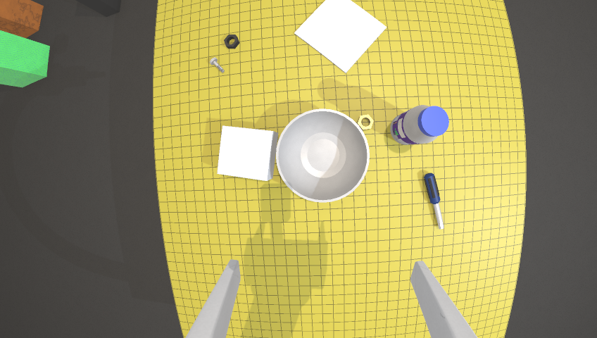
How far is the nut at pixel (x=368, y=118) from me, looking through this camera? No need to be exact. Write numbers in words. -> Fifteen inches
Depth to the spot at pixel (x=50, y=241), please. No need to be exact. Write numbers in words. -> Forty-eight inches
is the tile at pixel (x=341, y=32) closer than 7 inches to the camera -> No
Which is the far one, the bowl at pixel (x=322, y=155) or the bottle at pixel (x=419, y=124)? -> The bowl
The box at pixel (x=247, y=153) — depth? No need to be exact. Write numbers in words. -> Fifteen inches
